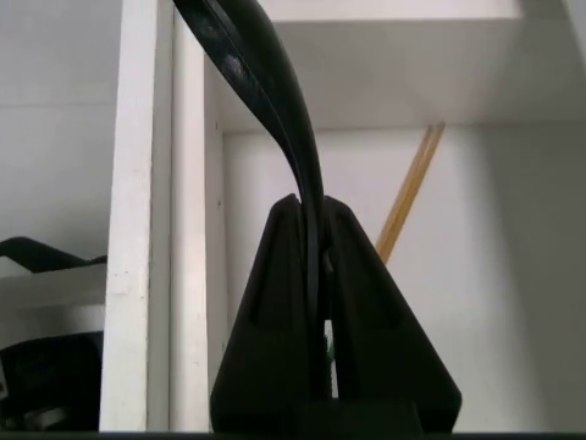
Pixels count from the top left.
From the lens, the chopsticks at (408, 183) is about 349 mm away.
The Euclidean distance from the chopsticks at (408, 183) to the spot at pixel (390, 58) measures 110 mm.
In camera coordinates, the spot at pixel (54, 278) has a depth of 451 mm.
A straight line from the spot at pixel (468, 346) to the spot at pixel (86, 119) would be 731 mm long.
Measured from the camera, the spot at pixel (97, 84) is 753 mm away.
The camera sees the spot at pixel (86, 119) at a depth of 730 mm.
Between the spot at pixel (531, 179) and the spot at pixel (390, 58), the one that lies farther from the camera is the spot at pixel (531, 179).
